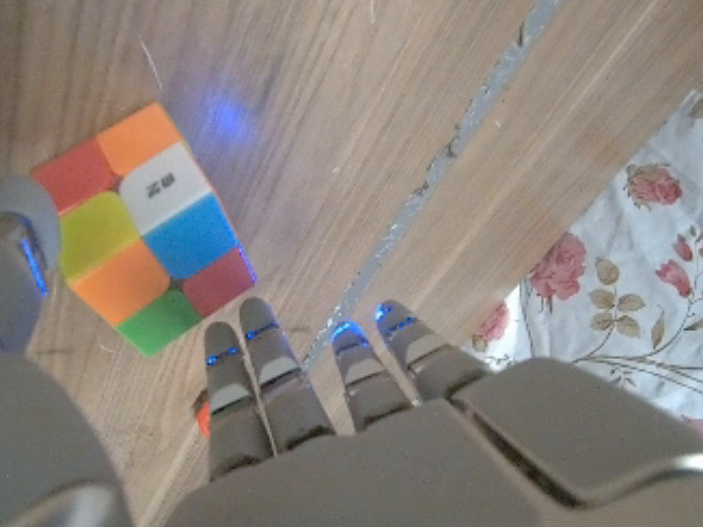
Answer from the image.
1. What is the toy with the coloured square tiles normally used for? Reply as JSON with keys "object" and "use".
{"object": "puzzle cube", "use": "twisting the layers to match the colours on each face as a puzzle"}
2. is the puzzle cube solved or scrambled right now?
scrambled
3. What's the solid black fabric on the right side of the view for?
The fabric on the right isn't solid black, it's white with a pink rose and leaf print.
4. is the cube at (147, 227) thinner than 2 cm across
Return a boolean.
false
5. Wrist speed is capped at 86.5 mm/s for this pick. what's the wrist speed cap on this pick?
86.5 mm/s
6. Along the viewing direction, how far away is the cube at (147, 227)?
It's roughly 13.9 cm from the lens.
